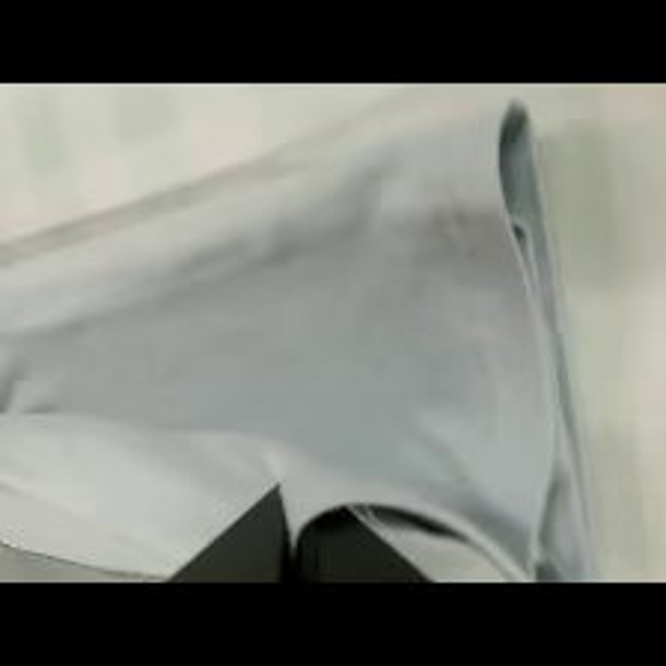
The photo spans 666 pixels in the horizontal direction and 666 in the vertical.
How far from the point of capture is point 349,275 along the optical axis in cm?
24.7

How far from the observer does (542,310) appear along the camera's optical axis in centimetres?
21.1

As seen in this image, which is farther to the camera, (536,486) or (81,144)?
(81,144)

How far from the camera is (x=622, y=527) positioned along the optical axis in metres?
0.213

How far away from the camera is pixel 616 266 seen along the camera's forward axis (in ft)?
0.638

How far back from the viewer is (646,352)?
7.73 inches

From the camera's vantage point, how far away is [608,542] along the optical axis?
0.218 m

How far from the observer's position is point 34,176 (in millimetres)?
355

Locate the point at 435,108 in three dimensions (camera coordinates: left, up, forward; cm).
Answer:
(-4.6, 8.1, 21.2)

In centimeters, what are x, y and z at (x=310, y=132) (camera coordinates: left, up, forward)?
(-0.8, 8.3, 23.9)

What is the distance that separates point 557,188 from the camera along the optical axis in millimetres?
198

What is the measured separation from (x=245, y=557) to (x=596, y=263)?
0.133 meters

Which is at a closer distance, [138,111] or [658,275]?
[658,275]

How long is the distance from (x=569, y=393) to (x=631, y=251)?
0.154 feet

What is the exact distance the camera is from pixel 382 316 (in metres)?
0.245

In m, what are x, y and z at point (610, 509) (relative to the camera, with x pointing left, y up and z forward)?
(-0.101, -0.044, 0.214)

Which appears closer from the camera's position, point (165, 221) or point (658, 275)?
point (658, 275)

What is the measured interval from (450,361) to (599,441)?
5.3cm

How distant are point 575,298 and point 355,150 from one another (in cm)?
8.7

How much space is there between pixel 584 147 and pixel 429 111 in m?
0.049

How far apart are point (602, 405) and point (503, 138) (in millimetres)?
86
